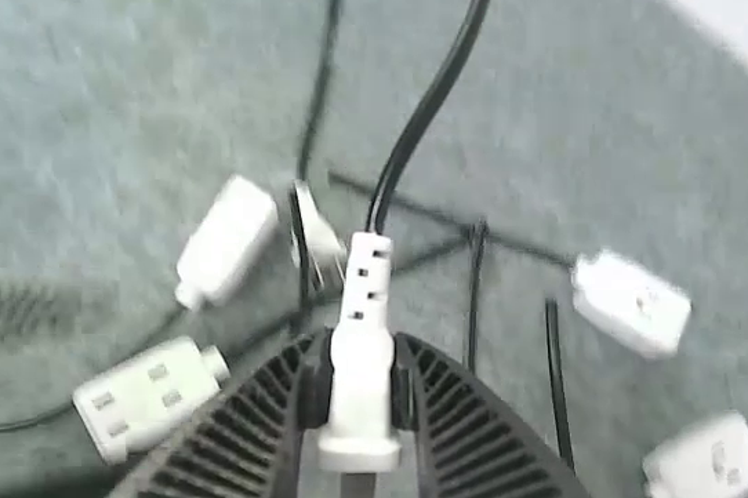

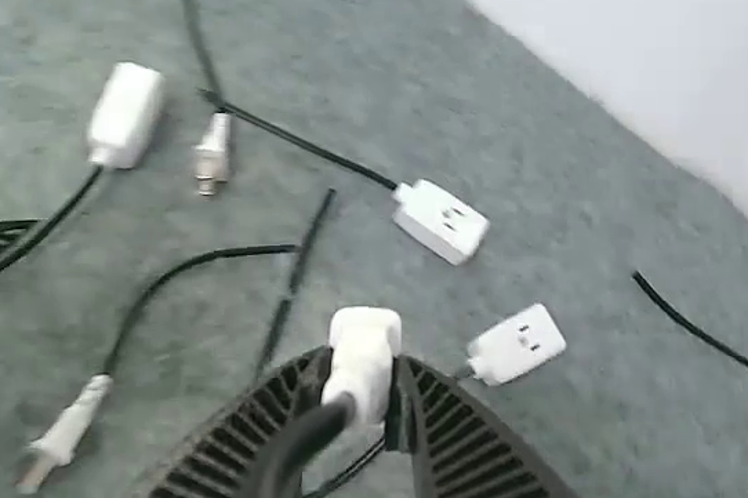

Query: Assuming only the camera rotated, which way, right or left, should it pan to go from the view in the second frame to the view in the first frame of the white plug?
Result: Left
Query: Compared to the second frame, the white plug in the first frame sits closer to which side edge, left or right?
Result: Right
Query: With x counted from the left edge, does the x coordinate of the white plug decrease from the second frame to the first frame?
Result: No
